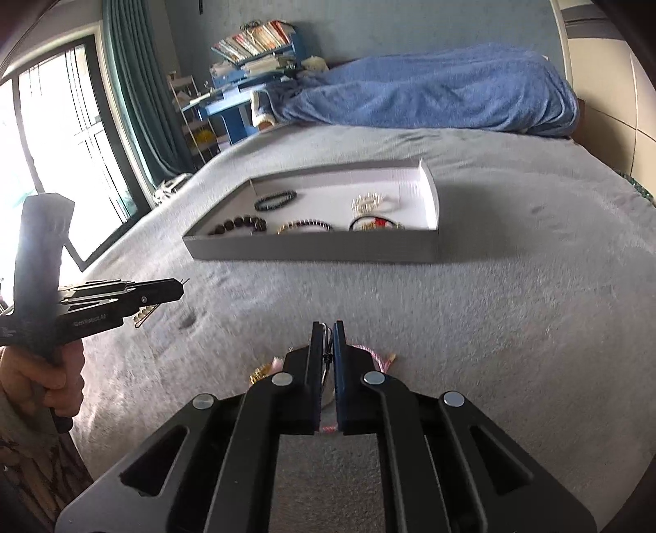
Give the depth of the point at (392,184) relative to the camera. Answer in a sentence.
Seen from the camera, the point at (392,184) lies at a depth of 345mm.
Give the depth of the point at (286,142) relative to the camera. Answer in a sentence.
Seen from the camera, the point at (286,142) lies at a depth of 773mm.
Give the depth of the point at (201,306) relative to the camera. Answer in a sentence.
Seen from the camera, the point at (201,306) lies at a depth of 231mm.
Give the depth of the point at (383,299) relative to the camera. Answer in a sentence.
Seen from the camera, the point at (383,299) lies at a depth of 195mm.
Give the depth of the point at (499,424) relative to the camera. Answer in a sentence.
Seen from the camera, the point at (499,424) lies at a depth of 98mm.
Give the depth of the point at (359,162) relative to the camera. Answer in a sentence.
Seen from the camera, the point at (359,162) lies at a depth of 351mm.
